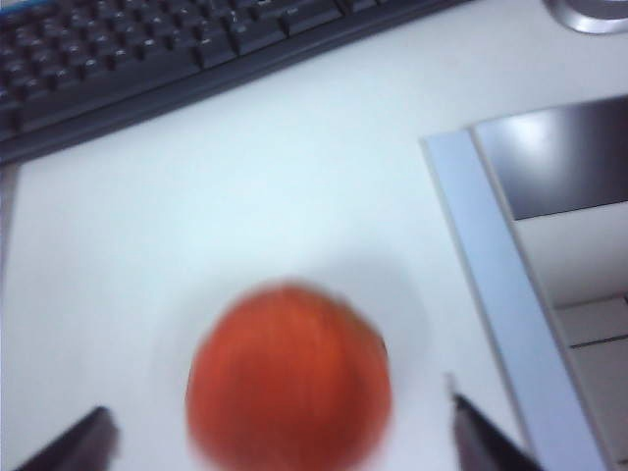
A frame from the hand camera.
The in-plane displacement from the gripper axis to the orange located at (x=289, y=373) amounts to 1 mm left and 28 mm down.
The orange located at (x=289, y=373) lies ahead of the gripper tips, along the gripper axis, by 38 mm.
